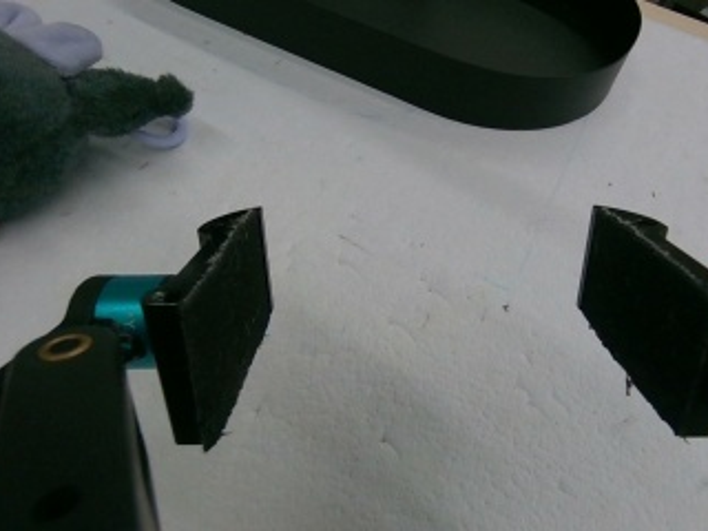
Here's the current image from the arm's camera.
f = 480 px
Camera-wise, point (x=439, y=56) or point (x=372, y=366), which is closer?
=> point (x=372, y=366)
What's the camera's distance to point (x=631, y=235)? [centimetres]
=> 8.9
need distance point (x=129, y=335) to point (x=439, y=56)
[centimetres]
=> 17.4
How far off is point (x=182, y=109) from whoever took this picture? [centimetres]
=> 18.4
